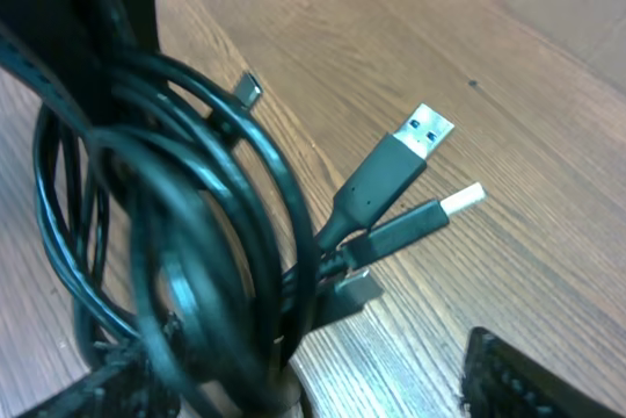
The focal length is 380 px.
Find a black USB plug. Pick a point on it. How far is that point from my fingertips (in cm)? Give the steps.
Where the fingertips would meet: pixel (330, 345), depth ~ 9.5 cm
Black USB plug: pixel (394, 164), depth ~ 10.6 cm
Forward = object depth - fingertip depth = 10.6 - 9.5 = 1.1 cm
Right of the fingertips ~ 1.8 cm
Down from the fingertips ~ -4.7 cm
Total distance = sqrt(forward**2 + right**2 + down**2) = sqrt(1.1**2 + 1.8**2 + (-4.7)**2) = 5.2 cm
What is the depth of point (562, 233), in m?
0.338
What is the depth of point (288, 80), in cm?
40.6
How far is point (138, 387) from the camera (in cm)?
6.9
